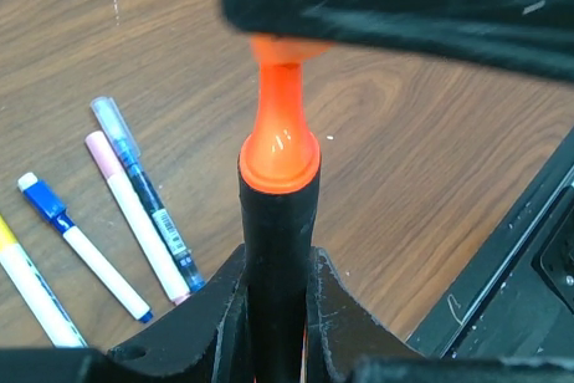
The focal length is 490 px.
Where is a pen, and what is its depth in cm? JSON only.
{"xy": [59, 327], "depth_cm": 26.3}
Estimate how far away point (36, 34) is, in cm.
31.7
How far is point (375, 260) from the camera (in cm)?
38.5
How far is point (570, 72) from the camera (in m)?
0.06
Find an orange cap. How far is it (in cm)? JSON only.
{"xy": [280, 156], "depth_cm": 8.8}
